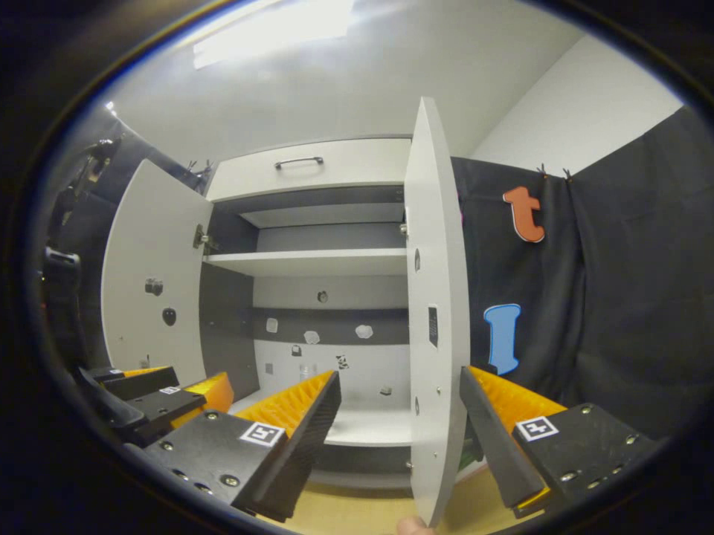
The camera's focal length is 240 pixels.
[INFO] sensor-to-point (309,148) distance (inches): 20.8
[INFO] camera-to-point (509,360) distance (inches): 26.1
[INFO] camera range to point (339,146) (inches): 20.5
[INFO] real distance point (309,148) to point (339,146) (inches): 3.1
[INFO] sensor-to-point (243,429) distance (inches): 2.7
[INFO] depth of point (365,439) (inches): 14.9
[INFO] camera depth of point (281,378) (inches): 27.2
